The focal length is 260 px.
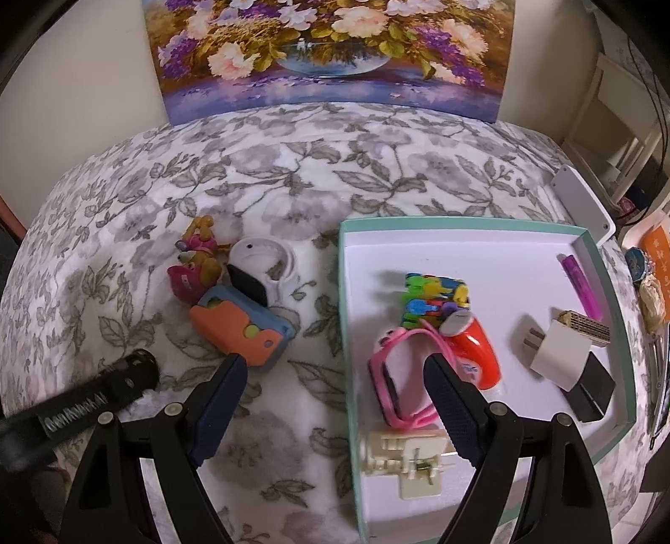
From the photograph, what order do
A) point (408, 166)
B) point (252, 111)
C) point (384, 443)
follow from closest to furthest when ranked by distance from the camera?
point (384, 443)
point (408, 166)
point (252, 111)

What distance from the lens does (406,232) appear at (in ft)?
0.65

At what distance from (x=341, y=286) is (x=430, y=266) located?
0.08 metres

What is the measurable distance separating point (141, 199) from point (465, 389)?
1.143 feet

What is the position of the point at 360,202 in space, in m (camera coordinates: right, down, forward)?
(0.023, -0.063, 0.227)

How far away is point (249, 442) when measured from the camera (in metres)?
0.14

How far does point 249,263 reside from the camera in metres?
0.20

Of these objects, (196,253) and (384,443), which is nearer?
(384,443)

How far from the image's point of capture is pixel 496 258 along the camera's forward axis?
20.0cm

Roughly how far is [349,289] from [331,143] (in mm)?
184

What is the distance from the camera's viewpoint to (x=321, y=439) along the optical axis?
0.14 meters

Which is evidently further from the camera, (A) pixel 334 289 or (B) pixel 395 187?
(B) pixel 395 187

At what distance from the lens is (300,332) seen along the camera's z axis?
17.7 centimetres

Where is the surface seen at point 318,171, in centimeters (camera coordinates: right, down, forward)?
(-1.7, -10.6, 25.8)

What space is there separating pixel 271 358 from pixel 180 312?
9.6 centimetres

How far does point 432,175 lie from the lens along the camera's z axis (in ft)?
0.83

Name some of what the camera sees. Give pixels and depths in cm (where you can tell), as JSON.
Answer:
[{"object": "flower painting", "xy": [330, 53]}, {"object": "floral cloth", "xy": [293, 175], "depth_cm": 25.6}, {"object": "teal-rimmed tray", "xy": [347, 318], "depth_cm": 16.1}]

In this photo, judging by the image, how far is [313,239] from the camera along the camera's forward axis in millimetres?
214
